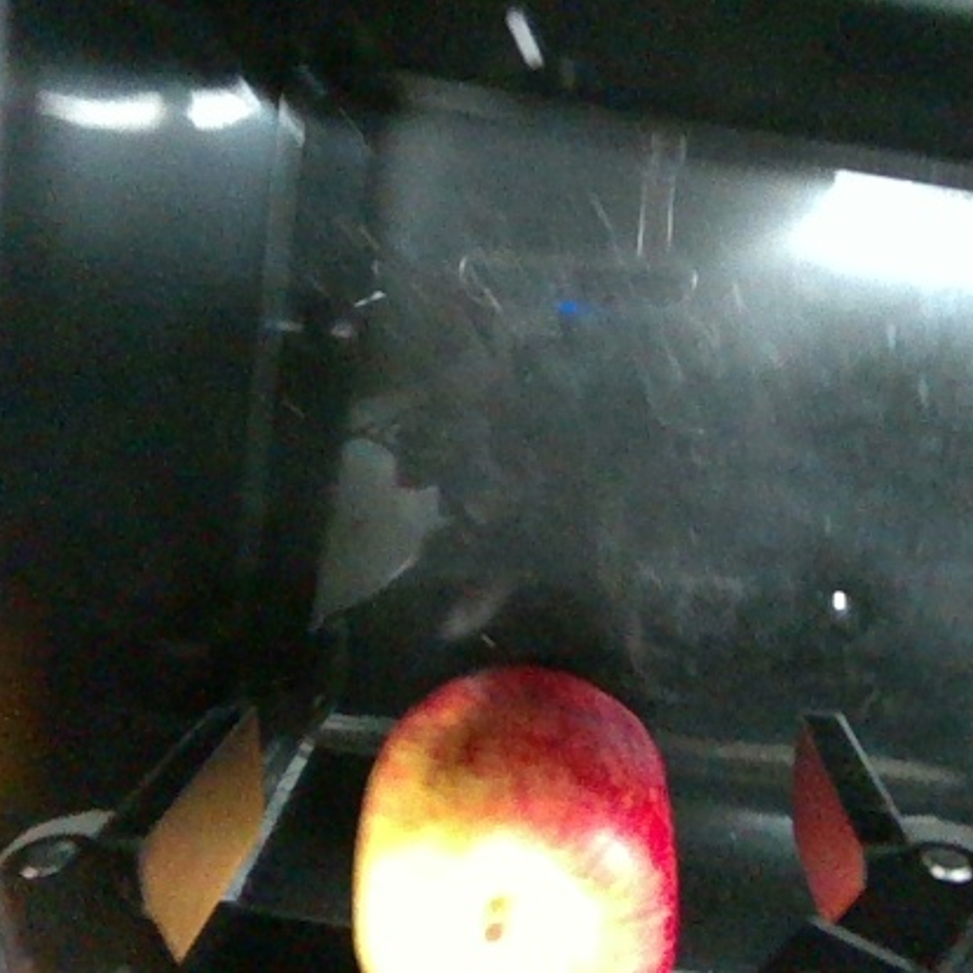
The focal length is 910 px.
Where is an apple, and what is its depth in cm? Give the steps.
Pixel: (516, 842)
Edge pixels: (359, 819), (671, 819)
Span in pixels = 671 - 359 = 312 px
Physical span ~ 6.3 cm
Distance from the camera = focal length * physical span / span in pixels = 910 * 6.3 / 312 = 18.4 cm
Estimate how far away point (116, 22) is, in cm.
14.3
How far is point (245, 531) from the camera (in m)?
0.23
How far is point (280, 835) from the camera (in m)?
0.24
